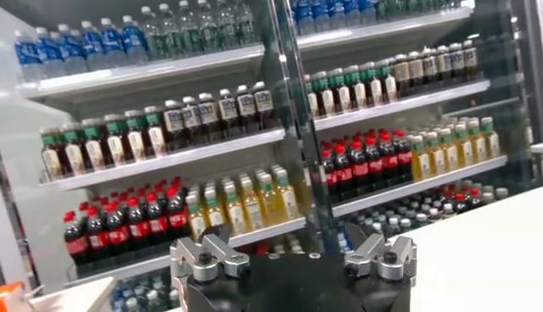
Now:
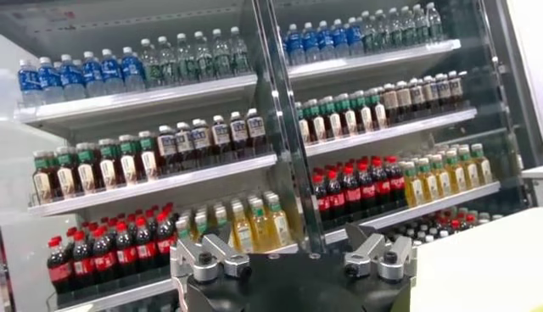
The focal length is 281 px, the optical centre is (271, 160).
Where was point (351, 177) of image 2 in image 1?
[359, 152]
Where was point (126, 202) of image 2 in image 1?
[136, 177]
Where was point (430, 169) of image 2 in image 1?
[438, 144]
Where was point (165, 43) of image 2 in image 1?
[167, 11]
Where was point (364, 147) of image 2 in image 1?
[372, 120]
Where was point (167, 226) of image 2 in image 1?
[177, 201]
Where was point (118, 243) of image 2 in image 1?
[130, 218]
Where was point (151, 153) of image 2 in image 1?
[158, 129]
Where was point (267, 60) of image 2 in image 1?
[276, 30]
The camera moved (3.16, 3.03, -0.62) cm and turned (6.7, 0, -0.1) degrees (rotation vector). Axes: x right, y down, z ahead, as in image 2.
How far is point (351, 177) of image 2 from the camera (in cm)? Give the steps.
Match in image 1: (359, 152)
Lens distortion: small
With the camera's turn undone = (359, 152) rotated by (-6.7, 0, 0.1) degrees = (359, 185)
Parallax in x = 359 - 351 = 8 px, too small to triangulate
Depth by eye ≈ 116.9 cm
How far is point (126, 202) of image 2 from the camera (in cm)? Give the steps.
Match in image 1: (136, 177)
Lens distortion: small
With the camera's turn undone = (136, 177) rotated by (-6.7, 0, 0.1) degrees = (134, 210)
Parallax in x = 134 - 126 = 8 px, too small to triangulate
Depth by eye ≈ 128.0 cm
